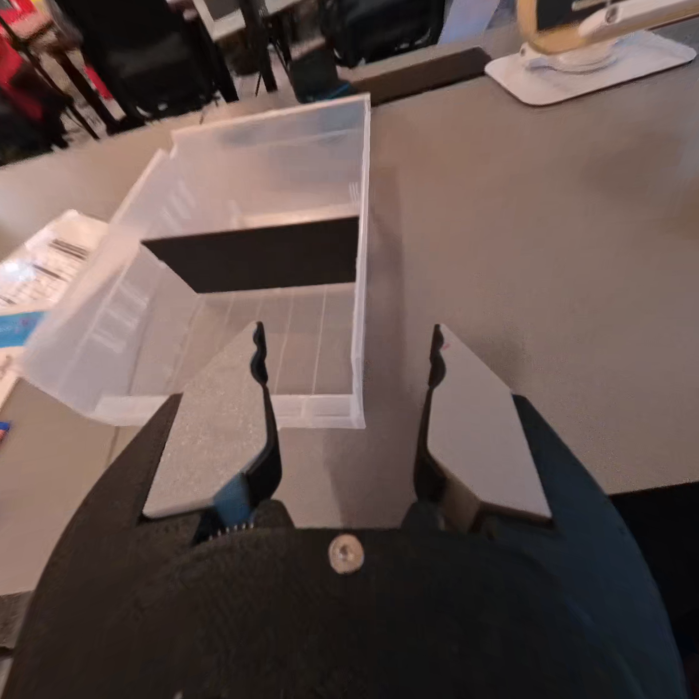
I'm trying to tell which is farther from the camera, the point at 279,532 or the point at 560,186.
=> point at 560,186
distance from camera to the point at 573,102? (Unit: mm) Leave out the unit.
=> 386
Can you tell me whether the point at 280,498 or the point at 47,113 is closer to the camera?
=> point at 280,498
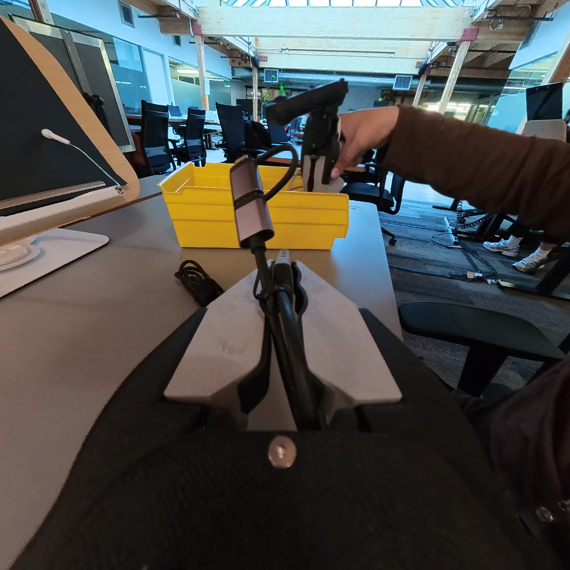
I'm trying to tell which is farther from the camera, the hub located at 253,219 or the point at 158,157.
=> point at 158,157
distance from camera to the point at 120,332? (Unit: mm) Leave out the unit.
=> 245
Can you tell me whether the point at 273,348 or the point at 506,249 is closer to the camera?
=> point at 273,348
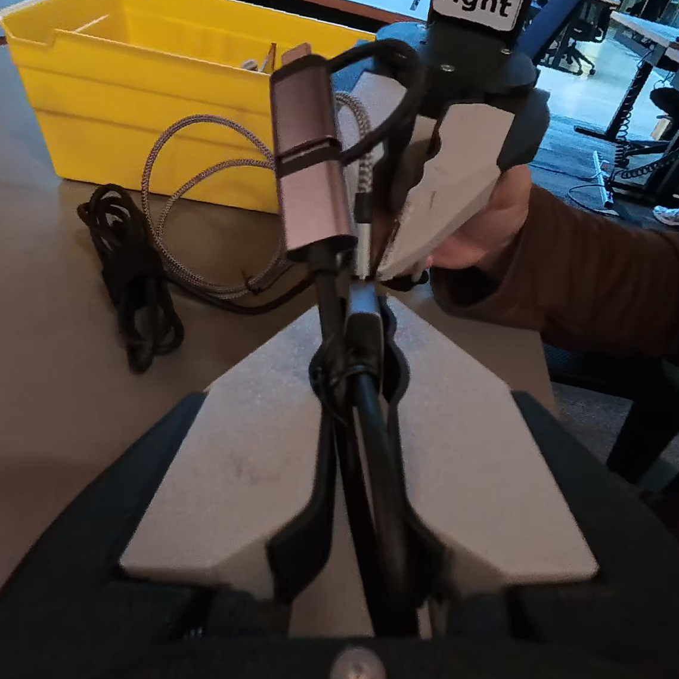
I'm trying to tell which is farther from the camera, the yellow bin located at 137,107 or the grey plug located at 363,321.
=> yellow bin
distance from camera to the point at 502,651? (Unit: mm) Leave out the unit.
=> 51
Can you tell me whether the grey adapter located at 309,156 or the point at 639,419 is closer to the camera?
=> grey adapter located at 309,156
